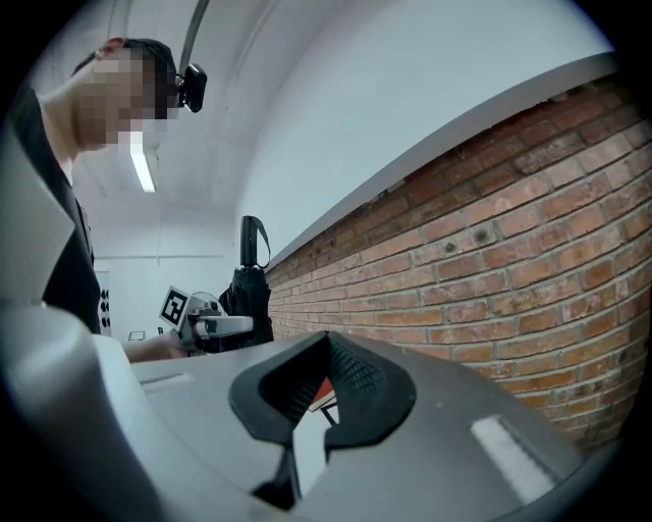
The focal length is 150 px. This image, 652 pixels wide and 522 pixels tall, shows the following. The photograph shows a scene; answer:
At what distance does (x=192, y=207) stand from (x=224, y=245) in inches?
43.49

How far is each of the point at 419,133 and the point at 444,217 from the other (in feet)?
0.737

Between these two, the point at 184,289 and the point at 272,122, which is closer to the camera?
the point at 272,122

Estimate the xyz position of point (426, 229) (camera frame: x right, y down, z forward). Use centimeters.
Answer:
(28.3, -8.1, 39.5)

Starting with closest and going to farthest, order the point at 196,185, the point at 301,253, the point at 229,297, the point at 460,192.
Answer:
the point at 229,297, the point at 460,192, the point at 301,253, the point at 196,185

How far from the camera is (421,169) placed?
0.387 meters

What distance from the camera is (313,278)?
860 mm

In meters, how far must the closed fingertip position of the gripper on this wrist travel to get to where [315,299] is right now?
0.764

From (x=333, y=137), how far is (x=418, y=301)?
0.637 m

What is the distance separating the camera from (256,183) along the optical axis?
56.26 inches

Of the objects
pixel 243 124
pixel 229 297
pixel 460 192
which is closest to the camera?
pixel 229 297

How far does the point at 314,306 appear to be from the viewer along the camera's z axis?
85.8cm

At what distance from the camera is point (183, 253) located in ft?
7.412

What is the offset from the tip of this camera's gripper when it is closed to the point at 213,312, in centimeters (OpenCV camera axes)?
(-21.6, 5.3, 14.5)

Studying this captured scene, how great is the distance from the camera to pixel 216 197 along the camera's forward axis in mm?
2486

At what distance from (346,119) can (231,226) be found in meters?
3.277

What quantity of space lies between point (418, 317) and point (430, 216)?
0.983ft

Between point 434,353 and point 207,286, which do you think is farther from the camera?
point 207,286

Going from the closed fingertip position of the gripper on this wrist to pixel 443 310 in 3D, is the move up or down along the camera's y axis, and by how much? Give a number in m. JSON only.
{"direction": "down", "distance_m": 0.091}

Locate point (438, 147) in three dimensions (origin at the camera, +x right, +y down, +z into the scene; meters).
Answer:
(0.269, -0.269, 0.277)

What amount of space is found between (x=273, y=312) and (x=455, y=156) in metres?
1.662

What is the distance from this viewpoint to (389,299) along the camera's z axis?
49.0cm

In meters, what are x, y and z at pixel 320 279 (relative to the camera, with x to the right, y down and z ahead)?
(-0.039, 0.114, 0.805)

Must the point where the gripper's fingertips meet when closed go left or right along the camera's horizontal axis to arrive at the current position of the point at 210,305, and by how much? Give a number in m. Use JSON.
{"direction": "left", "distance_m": 0.226}

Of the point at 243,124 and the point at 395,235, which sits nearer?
the point at 395,235

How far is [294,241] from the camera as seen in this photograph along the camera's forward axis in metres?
0.750

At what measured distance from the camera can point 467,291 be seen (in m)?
0.308
